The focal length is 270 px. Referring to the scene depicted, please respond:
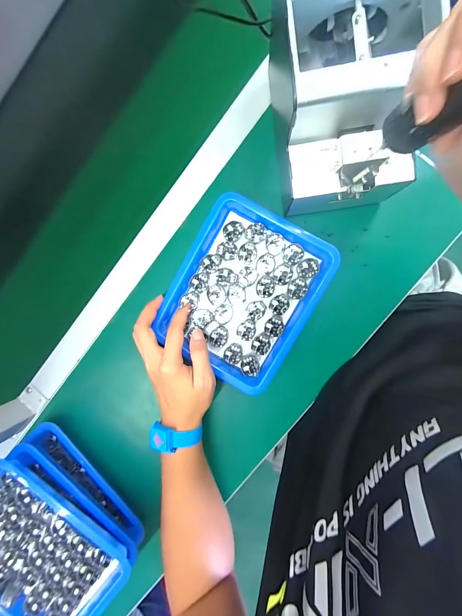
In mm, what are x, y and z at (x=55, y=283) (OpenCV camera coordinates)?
(-286, -41, 446)

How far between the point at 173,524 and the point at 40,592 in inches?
7.44

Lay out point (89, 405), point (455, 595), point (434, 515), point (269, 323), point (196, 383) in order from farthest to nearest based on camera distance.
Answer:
point (89, 405) > point (269, 323) > point (196, 383) > point (434, 515) > point (455, 595)

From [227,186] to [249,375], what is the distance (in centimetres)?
25.9

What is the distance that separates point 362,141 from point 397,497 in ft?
0.936

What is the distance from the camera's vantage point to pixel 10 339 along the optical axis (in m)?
0.444

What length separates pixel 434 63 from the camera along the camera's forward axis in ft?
0.459

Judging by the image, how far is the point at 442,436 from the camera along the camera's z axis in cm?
18.7

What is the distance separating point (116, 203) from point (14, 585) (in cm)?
51.3

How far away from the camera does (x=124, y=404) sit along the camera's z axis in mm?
451

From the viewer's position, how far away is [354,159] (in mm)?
258

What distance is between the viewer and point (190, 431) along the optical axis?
35.2cm

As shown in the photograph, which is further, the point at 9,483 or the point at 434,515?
the point at 9,483

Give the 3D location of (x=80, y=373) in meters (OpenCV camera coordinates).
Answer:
(-0.232, 0.100, 0.424)

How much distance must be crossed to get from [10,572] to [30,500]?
0.103 metres

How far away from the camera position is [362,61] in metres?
0.221

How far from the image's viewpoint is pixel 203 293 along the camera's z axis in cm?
37.0

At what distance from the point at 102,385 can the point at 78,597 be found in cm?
25.5

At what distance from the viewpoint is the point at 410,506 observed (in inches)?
6.68

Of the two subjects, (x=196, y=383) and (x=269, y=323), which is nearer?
(x=196, y=383)

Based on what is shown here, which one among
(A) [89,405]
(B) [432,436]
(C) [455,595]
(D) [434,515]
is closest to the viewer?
(C) [455,595]

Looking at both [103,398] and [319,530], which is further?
[103,398]

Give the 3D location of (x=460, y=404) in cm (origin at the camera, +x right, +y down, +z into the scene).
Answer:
(16.7, 7.0, 20.1)
